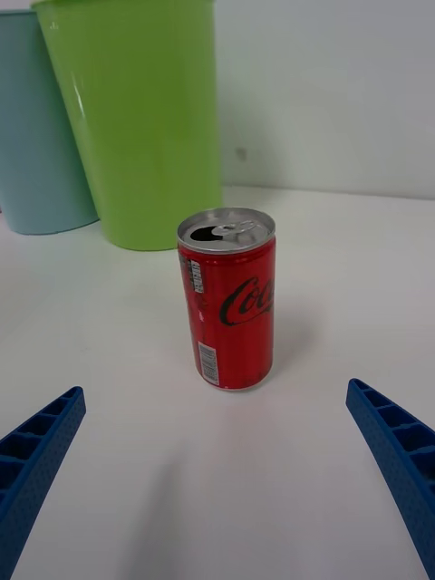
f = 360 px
Question: Based on this photo, what's the distance between the can at pixel column 227, row 296 and the point at column 371, row 183? Roughly is fine.
Answer: 15 inches

Question: depth from camera for the can at pixel column 227, row 296
Roughly is fine.
Answer: Looks like 7 inches.

Question: dist the point at column 277, row 342 to the point at column 282, row 98? Roughly is fine.
Answer: 14 inches

Question: Is the point at column 371, row 183 nearer to the camera than the point at column 369, row 362, or the other way round?
Answer: The point at column 369, row 362 sits closer.

